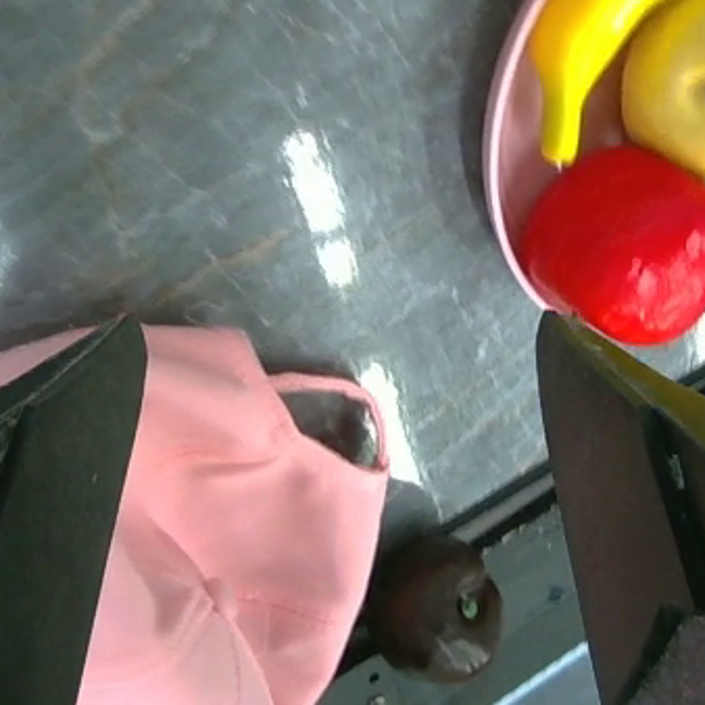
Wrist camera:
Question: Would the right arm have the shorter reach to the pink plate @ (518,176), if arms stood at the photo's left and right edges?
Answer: Yes

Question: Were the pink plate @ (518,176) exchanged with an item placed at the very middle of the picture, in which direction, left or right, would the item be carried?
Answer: Right

